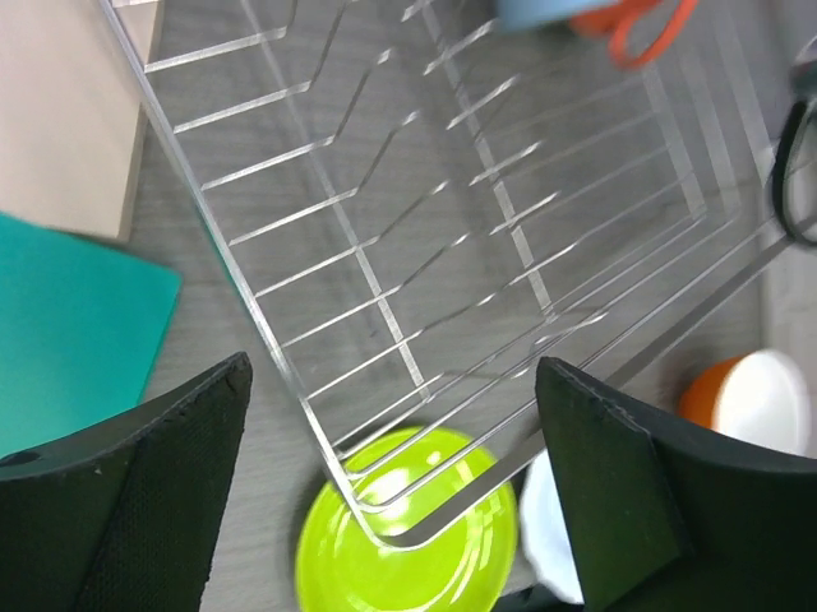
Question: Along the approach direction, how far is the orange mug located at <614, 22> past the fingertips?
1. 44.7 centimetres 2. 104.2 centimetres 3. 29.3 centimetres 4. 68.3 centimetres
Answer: 3.

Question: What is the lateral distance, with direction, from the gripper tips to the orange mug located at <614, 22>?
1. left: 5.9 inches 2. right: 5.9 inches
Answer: 2.

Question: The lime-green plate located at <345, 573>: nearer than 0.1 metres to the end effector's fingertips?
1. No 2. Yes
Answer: 1.

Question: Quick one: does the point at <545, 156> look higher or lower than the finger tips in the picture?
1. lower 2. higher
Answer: 2.

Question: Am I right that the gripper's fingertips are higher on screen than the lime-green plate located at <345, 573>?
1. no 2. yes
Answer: 2.

